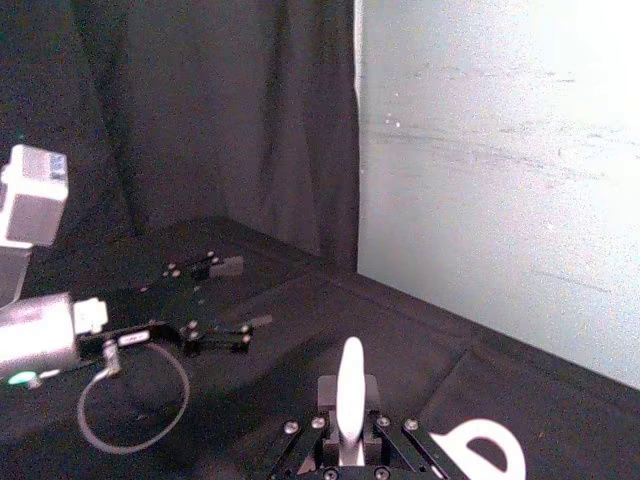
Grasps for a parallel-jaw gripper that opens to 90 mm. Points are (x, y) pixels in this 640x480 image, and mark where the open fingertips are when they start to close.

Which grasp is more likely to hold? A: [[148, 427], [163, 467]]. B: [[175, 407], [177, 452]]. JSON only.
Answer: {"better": "A", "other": "off_balance"}

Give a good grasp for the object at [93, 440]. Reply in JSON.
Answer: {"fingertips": [[107, 397], [110, 444]]}

